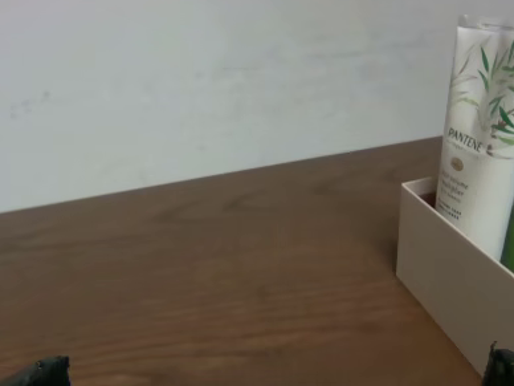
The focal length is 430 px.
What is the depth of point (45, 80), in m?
0.514
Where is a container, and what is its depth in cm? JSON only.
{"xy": [486, 309], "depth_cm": 26.3}
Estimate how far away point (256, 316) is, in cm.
36.3
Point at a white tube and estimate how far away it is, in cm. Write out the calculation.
Location: (501, 47)
Edge pixels: (460, 229), (506, 22)
Apparent size = √((506 - 460)² + (229 - 22)²) = 212 px
Physical size ≈ 12.6 cm
Depth = focal length × physical size / apparent size = 430 × 12.6 / 212 = 25.6 cm
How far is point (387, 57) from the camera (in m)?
0.584
